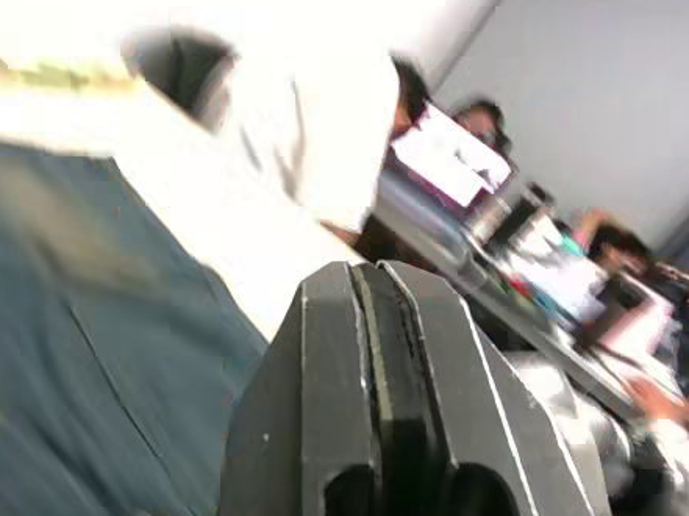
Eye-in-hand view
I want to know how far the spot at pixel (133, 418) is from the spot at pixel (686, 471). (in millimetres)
around 315 millimetres
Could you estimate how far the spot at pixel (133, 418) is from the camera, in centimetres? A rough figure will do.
around 28 centimetres
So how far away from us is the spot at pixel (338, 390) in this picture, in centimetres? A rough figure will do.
around 6 centimetres
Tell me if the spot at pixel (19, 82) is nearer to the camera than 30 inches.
yes
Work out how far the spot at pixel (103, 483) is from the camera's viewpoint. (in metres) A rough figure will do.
around 0.24 metres
